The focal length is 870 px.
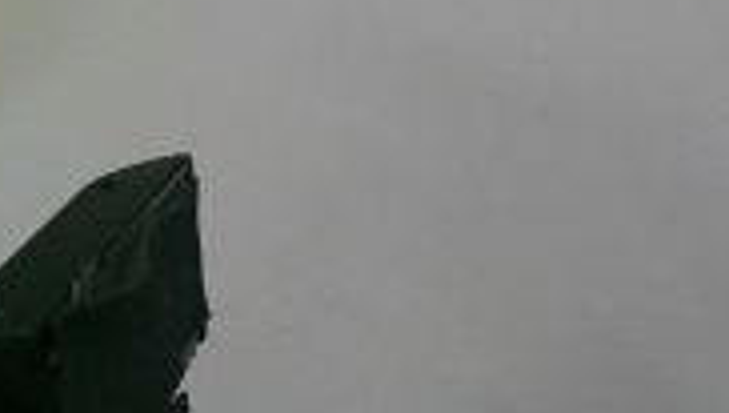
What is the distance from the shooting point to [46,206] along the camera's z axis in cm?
19.7

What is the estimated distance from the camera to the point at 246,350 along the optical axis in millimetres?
171

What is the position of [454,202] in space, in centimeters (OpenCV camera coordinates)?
(1.9, -0.1, 18.4)

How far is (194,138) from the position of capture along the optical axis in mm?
203

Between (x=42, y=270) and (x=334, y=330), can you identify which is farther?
(x=334, y=330)

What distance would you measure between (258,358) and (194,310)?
7.8 centimetres

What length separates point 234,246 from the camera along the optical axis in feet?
0.606

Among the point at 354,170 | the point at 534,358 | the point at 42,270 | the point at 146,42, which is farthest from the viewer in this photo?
the point at 146,42

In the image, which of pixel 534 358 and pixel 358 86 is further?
pixel 358 86

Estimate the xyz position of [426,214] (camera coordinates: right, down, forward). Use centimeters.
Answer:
(1.3, 0.2, 18.3)

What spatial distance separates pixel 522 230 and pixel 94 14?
128mm

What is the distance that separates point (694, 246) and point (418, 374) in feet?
0.200

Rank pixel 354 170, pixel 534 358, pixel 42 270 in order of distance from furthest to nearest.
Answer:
pixel 354 170, pixel 534 358, pixel 42 270

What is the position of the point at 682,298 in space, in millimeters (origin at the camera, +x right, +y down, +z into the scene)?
(61, 18, 165)

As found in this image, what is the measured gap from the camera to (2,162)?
0.206 m

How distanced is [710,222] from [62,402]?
0.141 meters

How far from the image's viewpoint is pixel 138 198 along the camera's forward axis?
0.284 feet

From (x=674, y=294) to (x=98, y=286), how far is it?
0.402 ft

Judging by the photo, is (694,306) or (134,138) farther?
(134,138)

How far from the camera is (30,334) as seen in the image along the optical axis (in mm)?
66

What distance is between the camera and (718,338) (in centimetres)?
15.9

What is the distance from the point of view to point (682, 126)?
187 mm
